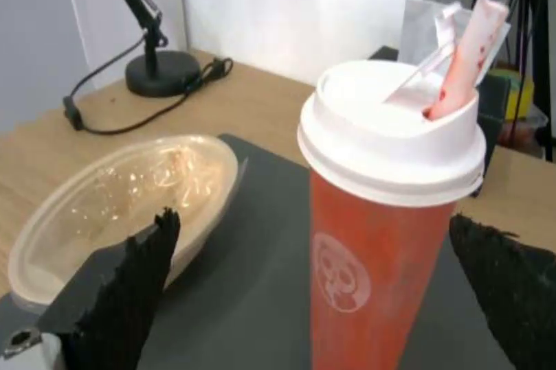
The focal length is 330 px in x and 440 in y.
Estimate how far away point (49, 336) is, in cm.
6.8
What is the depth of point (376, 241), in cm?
14.1
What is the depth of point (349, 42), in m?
0.640
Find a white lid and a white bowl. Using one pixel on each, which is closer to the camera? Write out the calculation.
White lid: pixel (389, 156), depth ≈ 12.7 cm
White bowl: pixel (185, 174), depth ≈ 37.2 cm
Depths: 12.7 < 37.2
Answer: white lid
